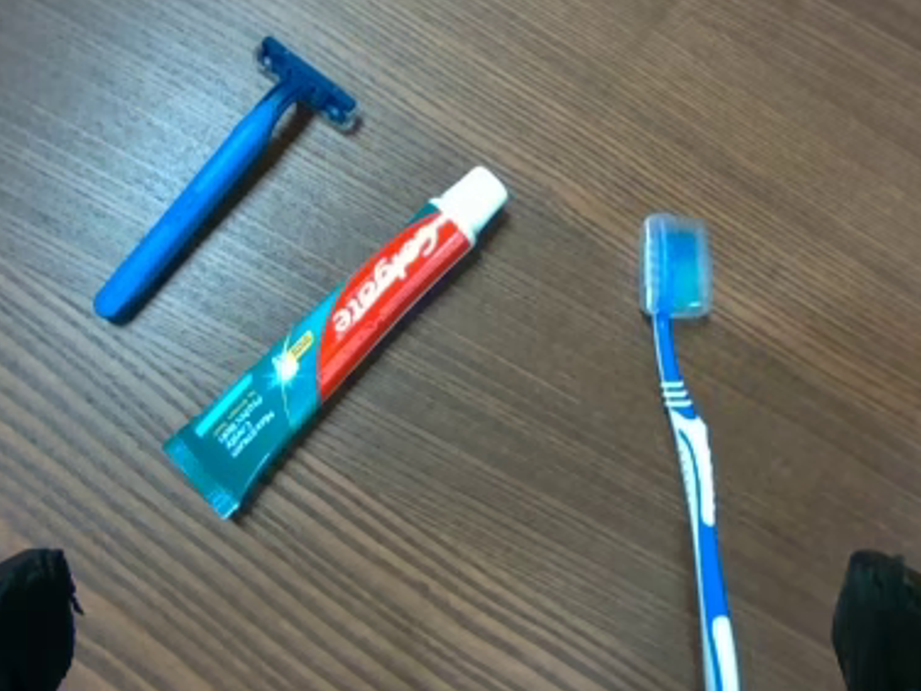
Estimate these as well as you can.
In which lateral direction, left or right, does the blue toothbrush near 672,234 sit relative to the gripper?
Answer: Right.
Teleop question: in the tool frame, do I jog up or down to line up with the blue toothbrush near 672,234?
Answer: Down.
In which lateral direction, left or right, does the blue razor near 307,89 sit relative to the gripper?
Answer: Left.
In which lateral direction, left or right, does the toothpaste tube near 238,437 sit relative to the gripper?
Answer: Left.
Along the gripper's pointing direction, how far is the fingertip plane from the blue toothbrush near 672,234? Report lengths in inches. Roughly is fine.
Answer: 8 inches.
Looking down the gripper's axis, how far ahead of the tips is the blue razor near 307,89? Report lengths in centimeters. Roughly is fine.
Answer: 22 centimeters.
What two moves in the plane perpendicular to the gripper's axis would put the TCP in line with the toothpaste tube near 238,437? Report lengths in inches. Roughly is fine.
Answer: 3 inches to the left, then 3 inches down.
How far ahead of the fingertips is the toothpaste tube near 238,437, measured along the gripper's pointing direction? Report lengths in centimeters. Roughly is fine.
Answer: 15 centimeters.
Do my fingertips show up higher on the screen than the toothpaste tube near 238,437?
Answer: No.
